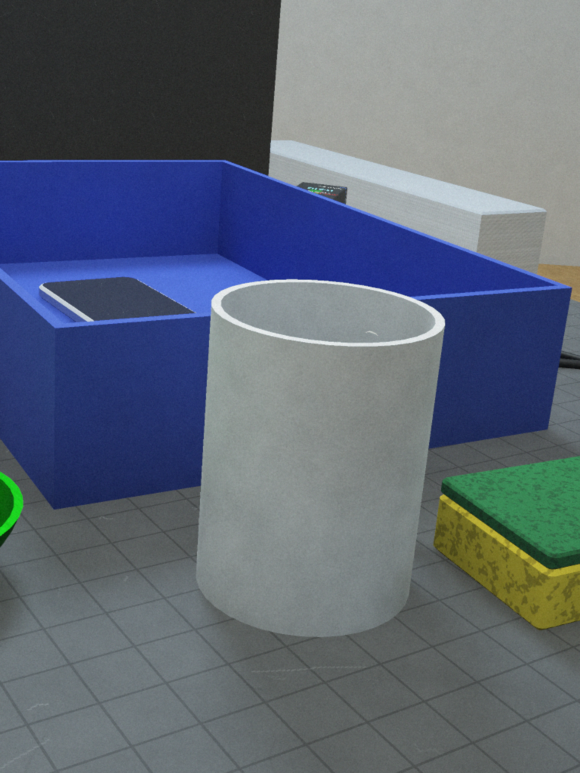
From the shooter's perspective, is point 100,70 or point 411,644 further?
point 100,70

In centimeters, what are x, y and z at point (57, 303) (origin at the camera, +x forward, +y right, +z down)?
(67.2, -14.4, -5.2)

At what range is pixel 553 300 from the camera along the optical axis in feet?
1.728

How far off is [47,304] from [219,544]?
1.189 ft

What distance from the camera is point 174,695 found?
0.322m

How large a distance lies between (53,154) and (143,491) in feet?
2.164

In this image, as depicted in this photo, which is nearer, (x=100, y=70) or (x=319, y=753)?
(x=319, y=753)

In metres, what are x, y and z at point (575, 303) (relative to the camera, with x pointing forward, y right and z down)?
(0.806, 0.212, -0.061)

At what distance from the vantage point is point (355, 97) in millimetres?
3916

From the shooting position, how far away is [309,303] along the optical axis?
39.5 centimetres

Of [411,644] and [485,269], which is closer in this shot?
[411,644]

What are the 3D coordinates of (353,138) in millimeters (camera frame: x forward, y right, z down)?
(3966, 233, -907)

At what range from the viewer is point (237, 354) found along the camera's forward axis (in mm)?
337

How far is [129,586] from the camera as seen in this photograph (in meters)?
0.378

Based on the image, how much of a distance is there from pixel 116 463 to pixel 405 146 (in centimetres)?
370.1

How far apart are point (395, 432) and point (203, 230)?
20.76 inches

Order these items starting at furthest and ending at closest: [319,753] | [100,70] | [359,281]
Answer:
[100,70] > [359,281] > [319,753]

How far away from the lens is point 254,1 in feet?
3.580

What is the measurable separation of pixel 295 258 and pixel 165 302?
11.2cm

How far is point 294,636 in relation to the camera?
0.357m

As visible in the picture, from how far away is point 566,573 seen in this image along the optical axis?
1.200 ft

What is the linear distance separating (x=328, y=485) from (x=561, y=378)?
0.333 metres

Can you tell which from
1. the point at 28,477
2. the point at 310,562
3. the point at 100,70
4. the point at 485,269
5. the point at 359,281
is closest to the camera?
the point at 310,562
